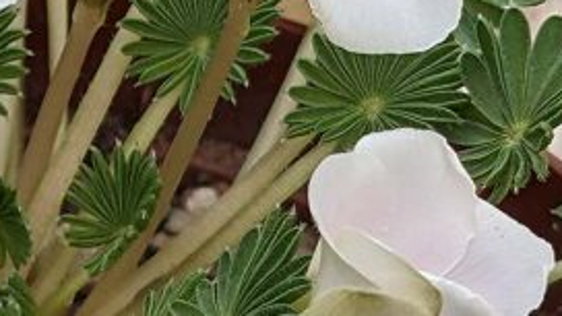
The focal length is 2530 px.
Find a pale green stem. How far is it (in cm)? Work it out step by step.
Location: (189, 133)
Opposite edges: (110, 290), (248, 1)
Size in pixels = √((248 − 110)² + (290 − 1)²) = 320 px
True size ≈ 2.3 cm
Distance = focal length × true size / size in pixels = 2530 × 2.3 / 320 = 18.2 cm
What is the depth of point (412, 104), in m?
0.19
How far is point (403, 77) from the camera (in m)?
0.19
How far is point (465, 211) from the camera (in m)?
0.17
